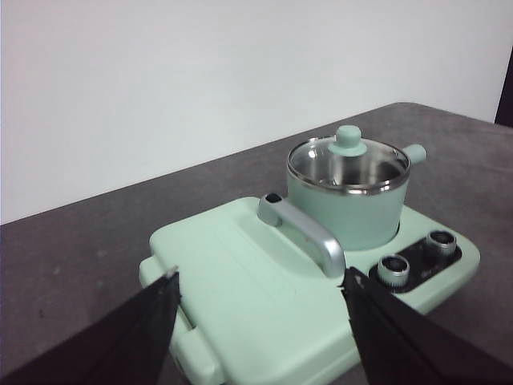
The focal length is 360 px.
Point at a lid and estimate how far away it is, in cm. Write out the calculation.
Pixel: (345, 164)
Endpoints: (295, 147), (408, 173)
Span in the image = √((408 - 295)² + (173 - 147)²) = 116 px
True span ≈ 15.3 cm
Depth = focal length × true span / span in the image = 360 × 15.3 / 116 = 47.5 cm
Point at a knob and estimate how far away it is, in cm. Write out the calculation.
Pixel: (393, 266)
Endpoints: (393, 254), (393, 287)
Span in the image = 287 - 254 = 33 px
True span ≈ 3.7 cm
Depth = focal length × true span / span in the image = 360 × 3.7 / 33 = 40.4 cm
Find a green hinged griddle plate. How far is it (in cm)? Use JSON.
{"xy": [262, 317], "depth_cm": 33.5}
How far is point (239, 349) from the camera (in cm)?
30.9
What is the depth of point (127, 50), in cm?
66.4
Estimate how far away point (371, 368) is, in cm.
9.9
